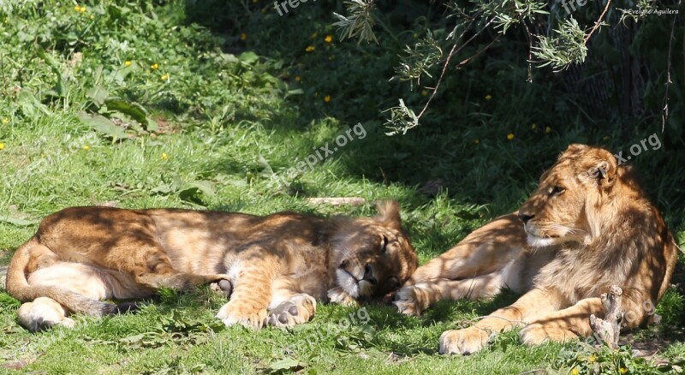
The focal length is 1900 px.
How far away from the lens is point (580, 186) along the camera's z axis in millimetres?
12617

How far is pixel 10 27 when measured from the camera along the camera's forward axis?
69.9ft

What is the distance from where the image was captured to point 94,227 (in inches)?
541

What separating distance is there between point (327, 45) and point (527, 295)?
1097cm

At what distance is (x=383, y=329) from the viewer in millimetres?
12594

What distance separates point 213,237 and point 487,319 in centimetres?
307

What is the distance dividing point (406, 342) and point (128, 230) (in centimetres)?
271

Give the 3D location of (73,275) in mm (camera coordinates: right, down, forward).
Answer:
(-1876, 612, 13234)

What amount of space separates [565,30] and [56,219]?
4487 mm

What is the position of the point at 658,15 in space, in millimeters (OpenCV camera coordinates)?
(2418, -1312, 14516)

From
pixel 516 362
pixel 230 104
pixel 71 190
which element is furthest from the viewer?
pixel 230 104

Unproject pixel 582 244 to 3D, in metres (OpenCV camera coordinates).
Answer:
(1.62, 0.38, 12.83)

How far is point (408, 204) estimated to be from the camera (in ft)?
59.5

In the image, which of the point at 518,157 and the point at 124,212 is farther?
the point at 518,157

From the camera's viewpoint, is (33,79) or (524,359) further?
(33,79)

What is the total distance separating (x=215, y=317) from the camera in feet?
40.8

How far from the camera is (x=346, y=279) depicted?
13891mm

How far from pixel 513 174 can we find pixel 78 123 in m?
4.40

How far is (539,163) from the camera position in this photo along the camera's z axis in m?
19.1

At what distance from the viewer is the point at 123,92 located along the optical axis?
20.9 meters

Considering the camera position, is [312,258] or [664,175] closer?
[312,258]

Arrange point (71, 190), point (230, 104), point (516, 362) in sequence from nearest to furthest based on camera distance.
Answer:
point (516, 362)
point (71, 190)
point (230, 104)

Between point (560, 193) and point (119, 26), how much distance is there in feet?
37.0
